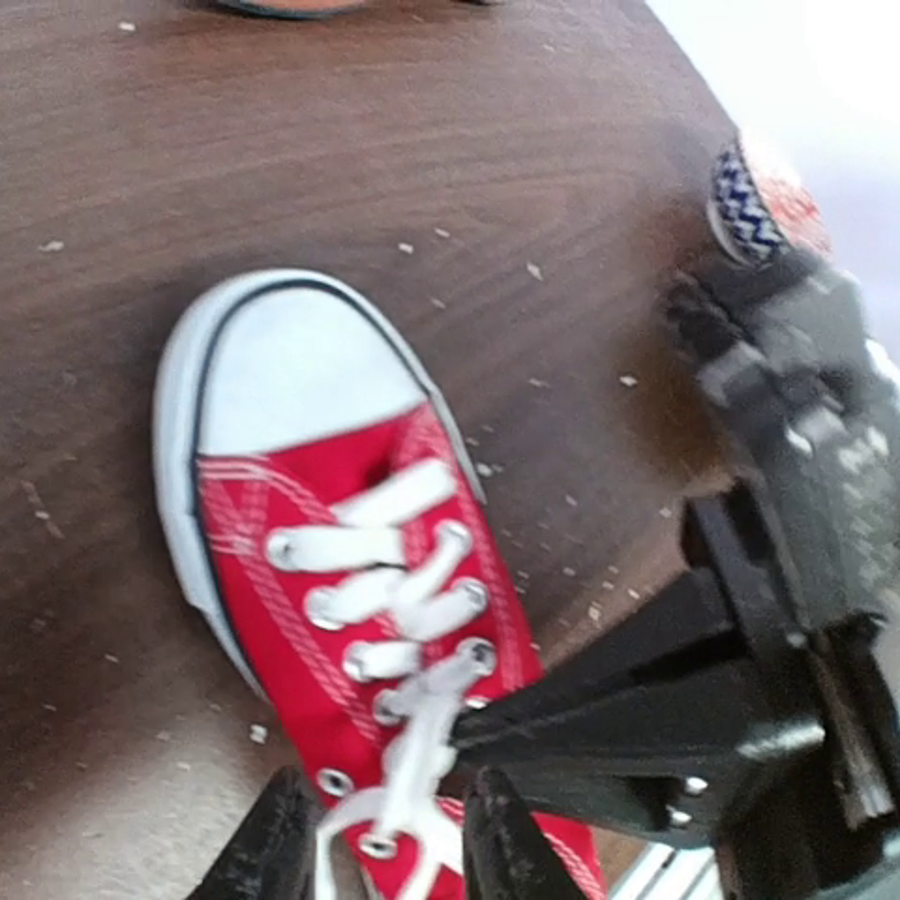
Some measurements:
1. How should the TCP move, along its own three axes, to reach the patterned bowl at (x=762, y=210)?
right: 22.2cm, then up: 9.9cm, then forward: 28.5cm
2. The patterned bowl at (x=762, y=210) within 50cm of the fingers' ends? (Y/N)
Y
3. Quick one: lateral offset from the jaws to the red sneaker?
left: 1.3cm
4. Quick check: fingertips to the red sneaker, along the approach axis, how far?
6.2cm
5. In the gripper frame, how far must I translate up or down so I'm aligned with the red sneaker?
up: 0.8cm
